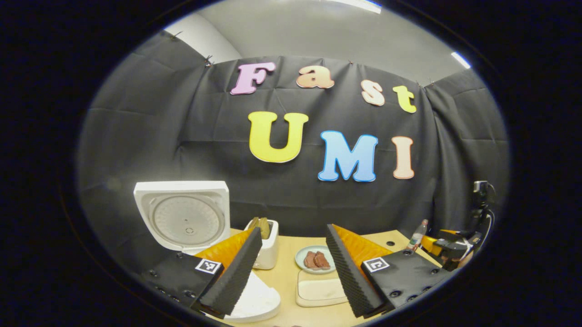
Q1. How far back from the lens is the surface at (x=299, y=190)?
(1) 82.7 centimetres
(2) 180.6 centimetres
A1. (1) 82.7 centimetres

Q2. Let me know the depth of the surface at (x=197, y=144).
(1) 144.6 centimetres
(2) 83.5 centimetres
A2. (2) 83.5 centimetres

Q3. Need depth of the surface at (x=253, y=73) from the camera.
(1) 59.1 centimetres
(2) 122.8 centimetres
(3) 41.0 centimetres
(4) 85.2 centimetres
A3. (4) 85.2 centimetres

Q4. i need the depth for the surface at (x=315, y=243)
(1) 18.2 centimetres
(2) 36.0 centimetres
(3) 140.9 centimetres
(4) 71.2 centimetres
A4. (4) 71.2 centimetres

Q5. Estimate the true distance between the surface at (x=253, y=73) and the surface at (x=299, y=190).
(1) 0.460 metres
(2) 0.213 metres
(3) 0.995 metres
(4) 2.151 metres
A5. (3) 0.995 metres

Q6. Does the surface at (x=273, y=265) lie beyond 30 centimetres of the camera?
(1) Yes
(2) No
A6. (1) Yes

